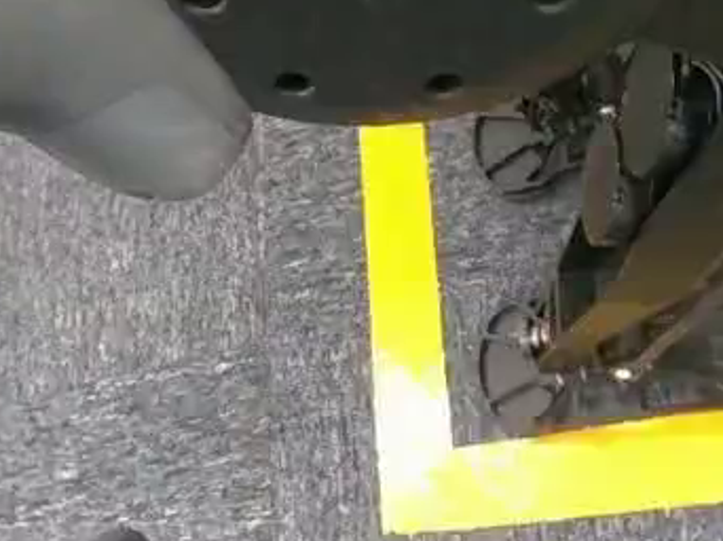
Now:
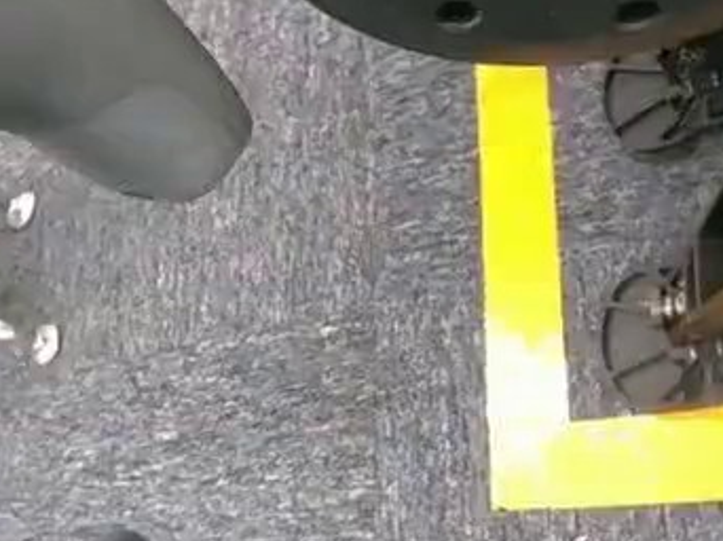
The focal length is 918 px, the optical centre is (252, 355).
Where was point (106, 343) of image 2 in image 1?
[5, 384]
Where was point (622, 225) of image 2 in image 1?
[495, 261]
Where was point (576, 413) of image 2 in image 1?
[458, 439]
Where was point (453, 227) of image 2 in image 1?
[340, 264]
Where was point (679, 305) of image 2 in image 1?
[544, 335]
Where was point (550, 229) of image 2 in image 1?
[430, 265]
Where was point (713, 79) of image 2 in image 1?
[569, 126]
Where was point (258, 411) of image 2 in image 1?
[157, 446]
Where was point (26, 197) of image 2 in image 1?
out of view
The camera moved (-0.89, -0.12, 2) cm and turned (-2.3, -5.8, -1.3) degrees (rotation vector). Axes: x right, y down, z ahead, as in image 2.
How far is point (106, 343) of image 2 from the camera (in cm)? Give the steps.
Match in image 1: (5, 384)
Lens distortion: small
With the camera's turn undone = (5, 384) rotated by (2.3, 5.8, 1.3) degrees = (102, 342)
Shift in x = 102 − 106 = -4 px, too small to triangulate
Depth ≈ 95.7 cm
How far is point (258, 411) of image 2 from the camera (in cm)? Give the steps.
Match in image 1: (157, 446)
Lens distortion: small
With the camera's turn undone = (157, 446) rotated by (2.3, 5.8, 1.3) degrees = (249, 407)
Shift in x = 249 − 258 = -9 px, too small to triangulate
Depth ≈ 81.3 cm
